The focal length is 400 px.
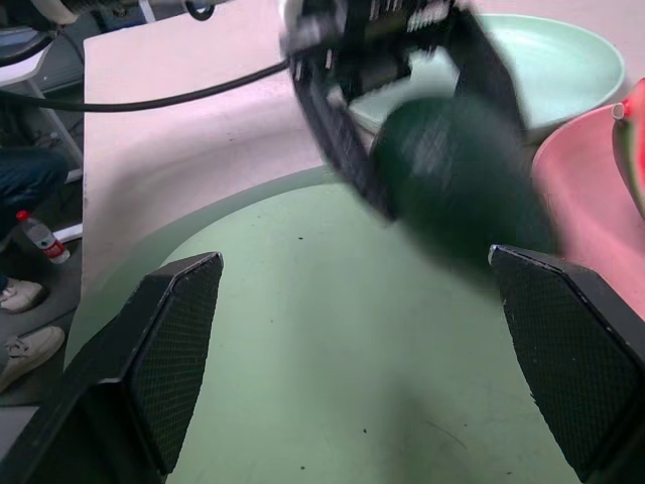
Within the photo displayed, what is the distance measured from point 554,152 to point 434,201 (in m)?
0.116

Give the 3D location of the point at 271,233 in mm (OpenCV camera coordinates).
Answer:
(-24, -4, 215)

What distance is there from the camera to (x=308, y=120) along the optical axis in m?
0.168

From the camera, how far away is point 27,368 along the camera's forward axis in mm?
1058

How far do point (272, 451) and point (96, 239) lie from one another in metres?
0.175

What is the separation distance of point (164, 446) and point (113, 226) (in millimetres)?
215

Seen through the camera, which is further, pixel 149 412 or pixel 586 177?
pixel 586 177

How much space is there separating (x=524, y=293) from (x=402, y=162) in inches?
2.86

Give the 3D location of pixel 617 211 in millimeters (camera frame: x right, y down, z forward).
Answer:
(141, -14, 185)

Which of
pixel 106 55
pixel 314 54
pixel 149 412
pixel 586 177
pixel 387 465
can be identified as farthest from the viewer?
pixel 106 55

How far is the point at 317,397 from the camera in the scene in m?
0.150

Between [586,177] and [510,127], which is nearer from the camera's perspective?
[510,127]

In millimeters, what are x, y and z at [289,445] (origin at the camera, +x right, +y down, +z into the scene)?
(-9, 72, 140)

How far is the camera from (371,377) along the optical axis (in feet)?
0.499

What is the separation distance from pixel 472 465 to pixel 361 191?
0.101m

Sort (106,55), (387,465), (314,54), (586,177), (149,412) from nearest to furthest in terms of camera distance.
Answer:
(149,412) → (387,465) → (314,54) → (586,177) → (106,55)

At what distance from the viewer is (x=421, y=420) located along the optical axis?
0.139 m

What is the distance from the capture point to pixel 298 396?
0.152 meters

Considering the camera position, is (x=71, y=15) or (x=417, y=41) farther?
(x=71, y=15)

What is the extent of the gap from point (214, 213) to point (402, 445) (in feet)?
0.527

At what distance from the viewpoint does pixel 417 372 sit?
15.0 centimetres

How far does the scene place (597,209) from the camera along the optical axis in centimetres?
18.7

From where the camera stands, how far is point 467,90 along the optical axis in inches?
6.72
